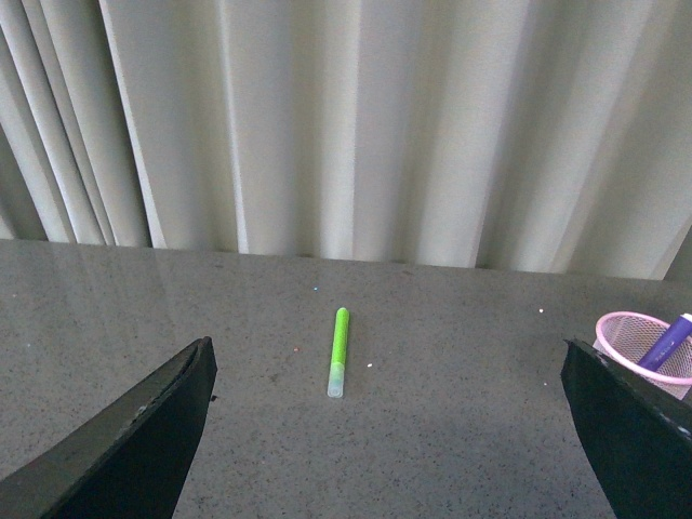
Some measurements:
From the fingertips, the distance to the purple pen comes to 43.2 centimeters.
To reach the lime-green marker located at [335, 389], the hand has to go left.
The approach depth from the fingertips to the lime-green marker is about 24.2 centimeters.
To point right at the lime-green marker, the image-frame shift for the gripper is down.
